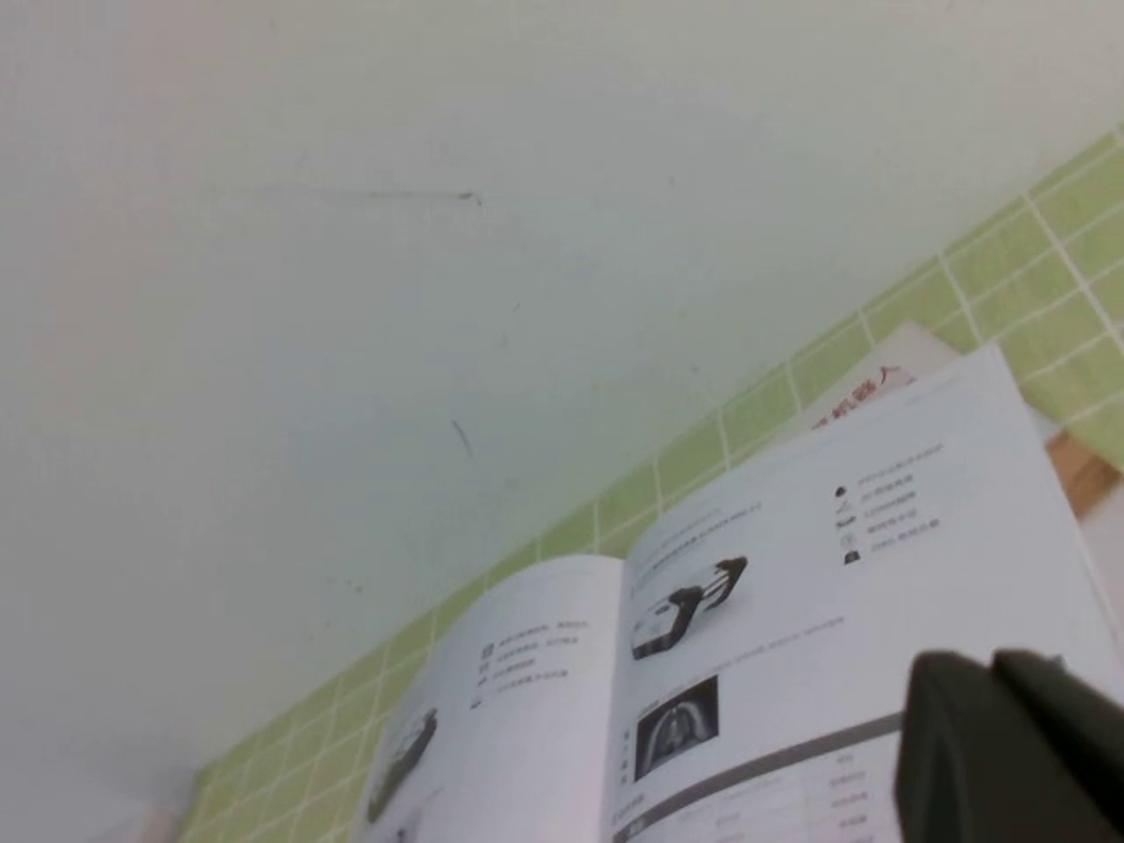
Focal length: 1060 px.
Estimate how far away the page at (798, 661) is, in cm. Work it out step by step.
Real size ≈ 20.5 cm
Edges: (611, 751), (1076, 529)
Apparent size = √((1076 − 611)² + (751 − 529)²) = 515 px
Distance = focal length × real size / apparent size = 1060 × 20.5 / 515 = 42.2 cm
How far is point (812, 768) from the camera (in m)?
0.374
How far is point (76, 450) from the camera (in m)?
0.679
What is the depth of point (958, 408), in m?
0.467
